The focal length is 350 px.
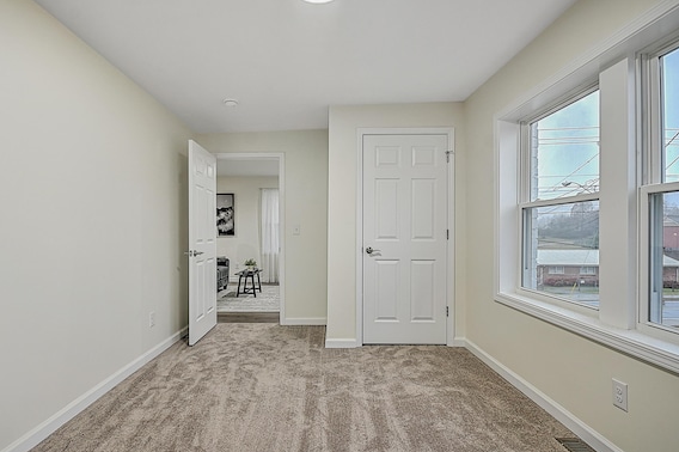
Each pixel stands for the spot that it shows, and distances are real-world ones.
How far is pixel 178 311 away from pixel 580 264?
3459 mm

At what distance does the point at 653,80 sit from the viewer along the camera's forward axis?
5.50ft

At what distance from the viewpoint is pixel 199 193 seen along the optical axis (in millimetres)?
3459

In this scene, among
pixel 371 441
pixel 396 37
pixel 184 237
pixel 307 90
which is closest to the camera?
pixel 371 441

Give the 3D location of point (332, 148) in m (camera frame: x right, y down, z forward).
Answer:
(-0.07, -0.73, 3.33)

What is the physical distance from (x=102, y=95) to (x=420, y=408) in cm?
293

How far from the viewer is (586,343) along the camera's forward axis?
1.83 meters

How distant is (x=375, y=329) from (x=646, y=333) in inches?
81.6

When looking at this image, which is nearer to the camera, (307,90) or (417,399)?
(417,399)

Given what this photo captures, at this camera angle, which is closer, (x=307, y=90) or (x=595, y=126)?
(x=595, y=126)

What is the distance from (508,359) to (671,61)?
1.95m

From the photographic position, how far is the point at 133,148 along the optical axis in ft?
8.85

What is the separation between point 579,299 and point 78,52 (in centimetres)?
338

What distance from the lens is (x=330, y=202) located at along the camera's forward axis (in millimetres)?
3312

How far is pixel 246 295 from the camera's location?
6.02 meters

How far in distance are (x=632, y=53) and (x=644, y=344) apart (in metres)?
1.33

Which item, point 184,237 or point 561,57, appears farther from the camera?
point 184,237

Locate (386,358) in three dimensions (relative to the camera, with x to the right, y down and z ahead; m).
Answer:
(0.40, 1.15, 3.00)

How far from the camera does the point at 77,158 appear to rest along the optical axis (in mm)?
2065

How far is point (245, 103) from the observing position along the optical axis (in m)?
3.22

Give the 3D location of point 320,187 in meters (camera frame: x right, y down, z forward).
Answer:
(-0.23, -0.46, 4.19)

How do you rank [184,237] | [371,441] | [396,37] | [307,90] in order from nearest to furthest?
[371,441] → [396,37] → [307,90] → [184,237]

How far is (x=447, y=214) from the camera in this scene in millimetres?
3356
